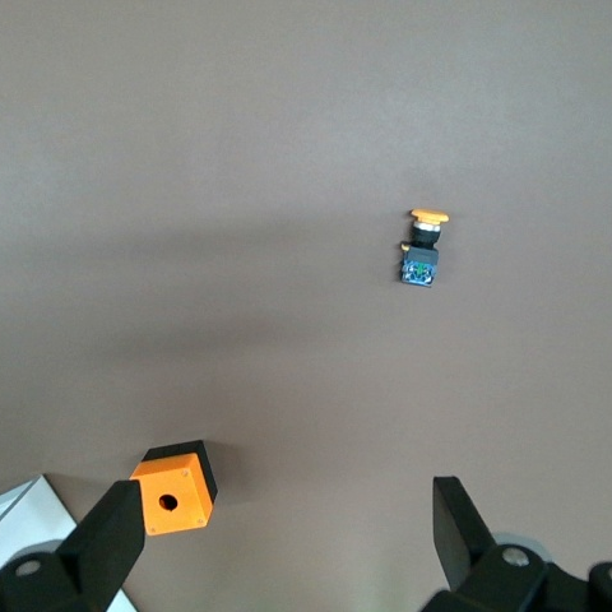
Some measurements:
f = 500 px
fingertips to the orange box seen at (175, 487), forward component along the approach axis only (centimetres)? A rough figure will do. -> Roughly 37 cm.
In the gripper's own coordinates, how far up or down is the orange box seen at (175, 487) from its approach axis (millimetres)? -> Move 186 mm down.
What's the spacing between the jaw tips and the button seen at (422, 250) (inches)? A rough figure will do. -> It measures 15 in.
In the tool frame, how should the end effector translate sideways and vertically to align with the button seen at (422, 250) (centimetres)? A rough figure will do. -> You'd move 12 cm right and 8 cm up.
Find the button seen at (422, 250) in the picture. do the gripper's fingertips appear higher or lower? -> The gripper's fingertips are lower in the picture.
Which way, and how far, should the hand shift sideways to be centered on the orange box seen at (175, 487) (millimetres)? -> 149 mm left.
